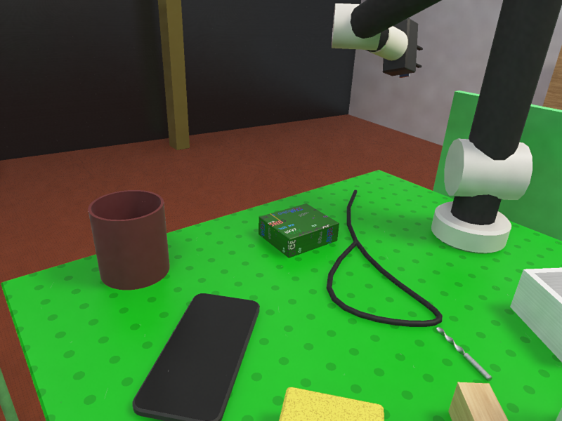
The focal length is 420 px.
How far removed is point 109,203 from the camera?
0.496 m

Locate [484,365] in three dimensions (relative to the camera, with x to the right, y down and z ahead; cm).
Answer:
(19.1, 14.5, 39.6)

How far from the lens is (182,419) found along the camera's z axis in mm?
325

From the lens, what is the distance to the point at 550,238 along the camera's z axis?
0.625 m

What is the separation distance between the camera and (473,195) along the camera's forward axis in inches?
22.14

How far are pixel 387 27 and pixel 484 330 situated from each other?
51.4cm

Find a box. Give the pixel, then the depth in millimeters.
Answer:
[298, 229], 556 millimeters

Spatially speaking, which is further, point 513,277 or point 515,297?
point 513,277

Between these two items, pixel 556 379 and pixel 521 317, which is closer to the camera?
pixel 556 379

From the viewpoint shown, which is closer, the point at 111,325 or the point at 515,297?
the point at 111,325

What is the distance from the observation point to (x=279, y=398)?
0.354 meters

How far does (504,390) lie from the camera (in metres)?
0.371

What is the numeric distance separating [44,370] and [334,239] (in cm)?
36.8

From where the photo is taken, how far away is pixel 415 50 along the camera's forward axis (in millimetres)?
904

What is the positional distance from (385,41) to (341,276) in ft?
1.735

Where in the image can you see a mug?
(130, 241)

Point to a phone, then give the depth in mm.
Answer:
(199, 361), 376 mm

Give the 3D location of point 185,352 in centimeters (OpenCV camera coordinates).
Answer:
(-8.7, 13.0, 38.5)

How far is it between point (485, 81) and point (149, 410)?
511 millimetres

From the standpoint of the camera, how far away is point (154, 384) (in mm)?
352
